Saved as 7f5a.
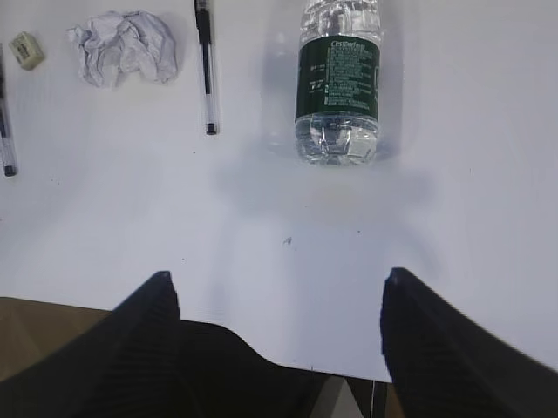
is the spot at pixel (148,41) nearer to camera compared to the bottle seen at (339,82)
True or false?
False.
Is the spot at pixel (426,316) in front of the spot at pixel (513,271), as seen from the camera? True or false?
True.
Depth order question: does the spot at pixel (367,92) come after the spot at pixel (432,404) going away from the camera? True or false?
True.
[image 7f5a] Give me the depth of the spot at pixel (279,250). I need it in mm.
Roughly 347 millimetres.
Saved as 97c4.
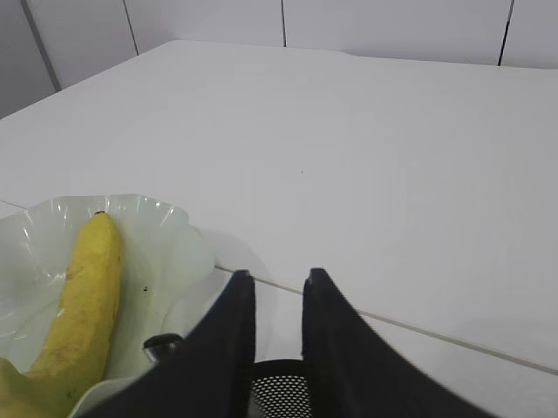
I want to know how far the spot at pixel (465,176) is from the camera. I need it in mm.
Roughly 449 millimetres.
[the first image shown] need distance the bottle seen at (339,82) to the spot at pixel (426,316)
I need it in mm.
Roughly 224 millimetres.
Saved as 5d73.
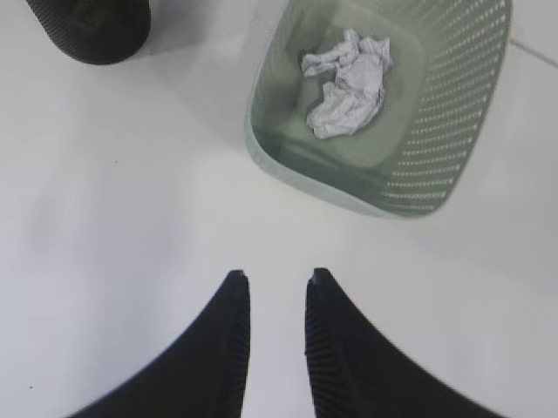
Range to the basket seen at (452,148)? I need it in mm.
Roughly 308 millimetres.
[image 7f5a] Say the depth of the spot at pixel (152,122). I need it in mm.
Roughly 389 millimetres.
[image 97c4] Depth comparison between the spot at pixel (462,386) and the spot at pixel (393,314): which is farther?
The spot at pixel (393,314).
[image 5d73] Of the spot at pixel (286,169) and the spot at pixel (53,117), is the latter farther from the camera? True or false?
True.
